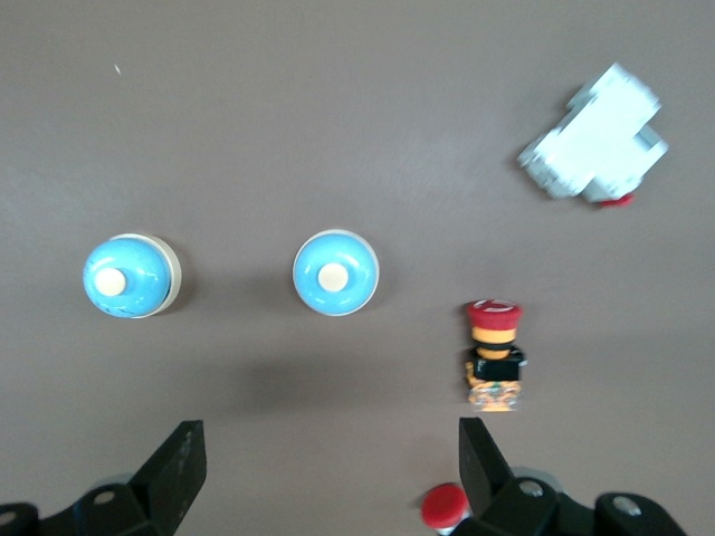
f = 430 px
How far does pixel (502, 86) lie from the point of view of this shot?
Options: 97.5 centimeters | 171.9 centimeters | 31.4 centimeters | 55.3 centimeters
31.4 centimeters
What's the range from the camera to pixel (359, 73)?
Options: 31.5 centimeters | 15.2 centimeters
31.5 centimeters
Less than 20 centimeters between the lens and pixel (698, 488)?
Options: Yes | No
No
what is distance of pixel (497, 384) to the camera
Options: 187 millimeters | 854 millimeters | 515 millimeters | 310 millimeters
310 millimeters
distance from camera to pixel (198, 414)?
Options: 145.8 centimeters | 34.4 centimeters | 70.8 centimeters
34.4 centimeters
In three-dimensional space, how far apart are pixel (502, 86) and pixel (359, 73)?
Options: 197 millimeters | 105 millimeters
105 millimeters
